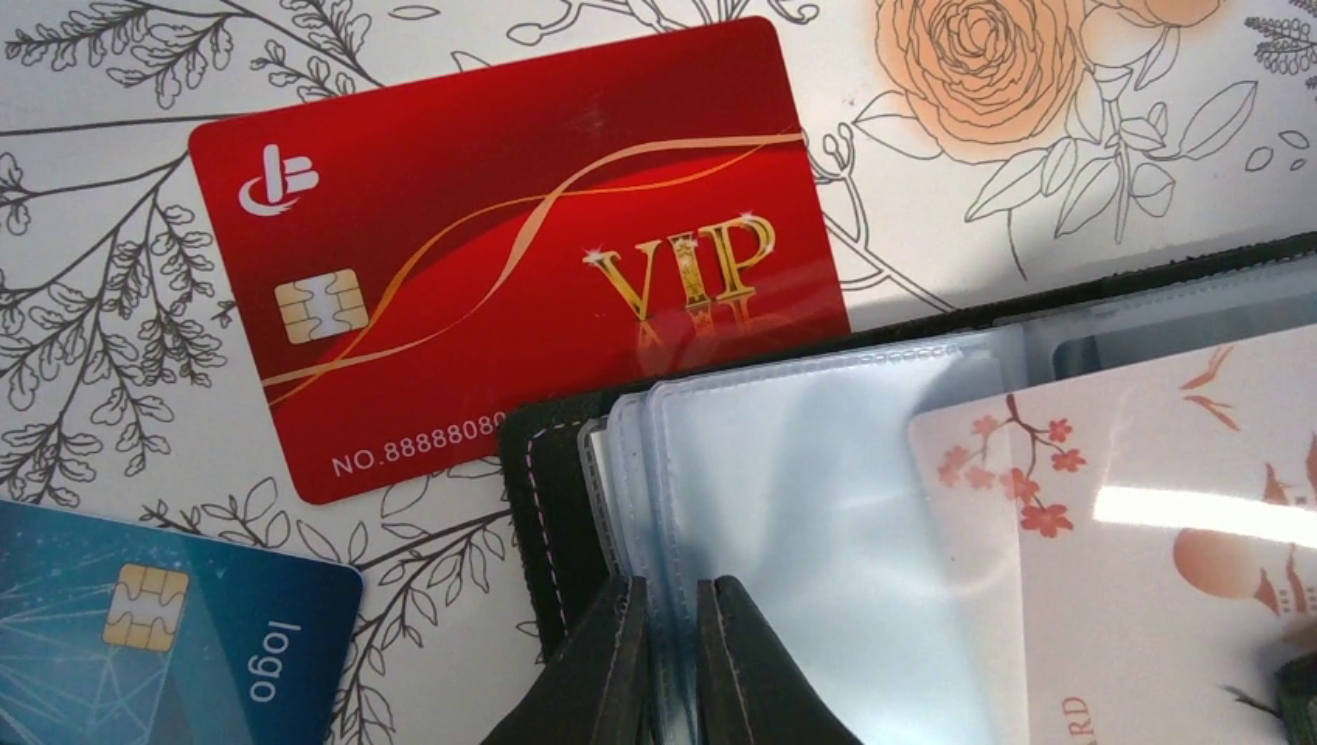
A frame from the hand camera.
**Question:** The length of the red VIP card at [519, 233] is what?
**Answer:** 8.5 centimetres.

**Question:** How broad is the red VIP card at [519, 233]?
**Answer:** 4.8 centimetres.

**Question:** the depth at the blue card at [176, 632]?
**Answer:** 9.0 centimetres.

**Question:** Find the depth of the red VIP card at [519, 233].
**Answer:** 9.7 centimetres.

